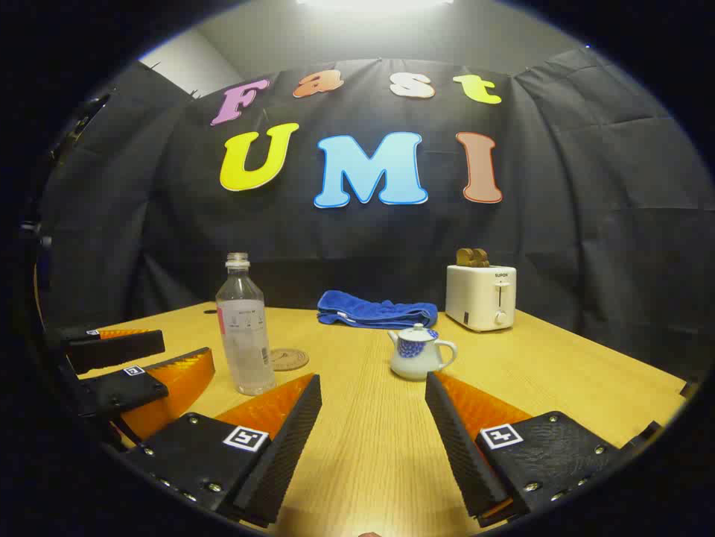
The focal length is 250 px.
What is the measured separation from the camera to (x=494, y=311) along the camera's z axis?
0.466 m

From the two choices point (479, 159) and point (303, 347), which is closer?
point (303, 347)

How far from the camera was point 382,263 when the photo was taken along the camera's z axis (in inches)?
28.36

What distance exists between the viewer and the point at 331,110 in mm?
724

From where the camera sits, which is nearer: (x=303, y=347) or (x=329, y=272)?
(x=303, y=347)

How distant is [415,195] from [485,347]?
52.7 cm

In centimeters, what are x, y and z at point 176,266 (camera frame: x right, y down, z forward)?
(-63.6, -1.2, 65.7)

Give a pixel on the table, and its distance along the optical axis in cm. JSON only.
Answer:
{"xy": [370, 455], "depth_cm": 14.5}

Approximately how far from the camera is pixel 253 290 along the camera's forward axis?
0.256 m

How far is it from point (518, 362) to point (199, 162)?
116.0cm

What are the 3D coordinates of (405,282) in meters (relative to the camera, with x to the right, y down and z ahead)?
(0.148, 0.048, 0.723)

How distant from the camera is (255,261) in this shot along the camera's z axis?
0.735 meters

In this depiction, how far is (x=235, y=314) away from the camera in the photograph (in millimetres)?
235

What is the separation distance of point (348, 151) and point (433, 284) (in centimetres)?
56.7

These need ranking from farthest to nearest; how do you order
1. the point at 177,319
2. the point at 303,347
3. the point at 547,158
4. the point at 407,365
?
the point at 547,158
the point at 177,319
the point at 303,347
the point at 407,365

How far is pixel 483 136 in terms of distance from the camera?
678 mm

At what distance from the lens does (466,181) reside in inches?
27.28

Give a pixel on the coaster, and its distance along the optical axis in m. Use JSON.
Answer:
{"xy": [288, 359], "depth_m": 0.363}

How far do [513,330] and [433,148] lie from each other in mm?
682
